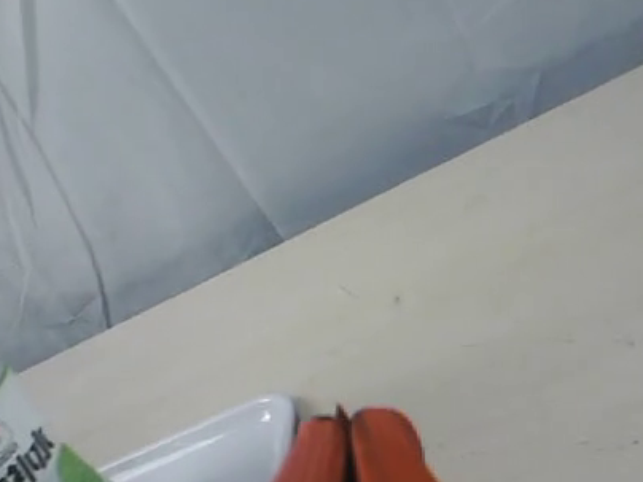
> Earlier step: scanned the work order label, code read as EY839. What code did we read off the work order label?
EY839
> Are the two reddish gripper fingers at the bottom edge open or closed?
Closed, or very nearly
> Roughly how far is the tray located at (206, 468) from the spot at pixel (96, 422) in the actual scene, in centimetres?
Roughly 17.3 cm.
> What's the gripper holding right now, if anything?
It doesn't appear to be holding anything.
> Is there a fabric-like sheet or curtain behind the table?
Yes, a pale grey-blue sheet hangs behind it.
